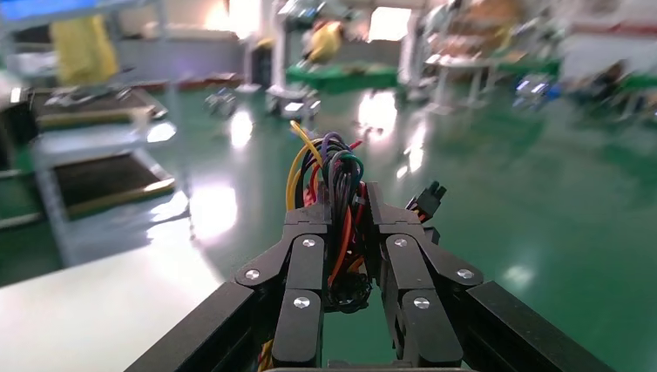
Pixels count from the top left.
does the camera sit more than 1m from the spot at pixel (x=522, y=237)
Yes.
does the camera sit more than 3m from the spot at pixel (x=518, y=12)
Yes.
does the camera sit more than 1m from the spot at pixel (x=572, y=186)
Yes.
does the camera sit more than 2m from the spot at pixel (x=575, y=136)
Yes.
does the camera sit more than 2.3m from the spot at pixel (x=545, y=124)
Yes.
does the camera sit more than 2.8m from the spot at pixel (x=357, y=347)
No.
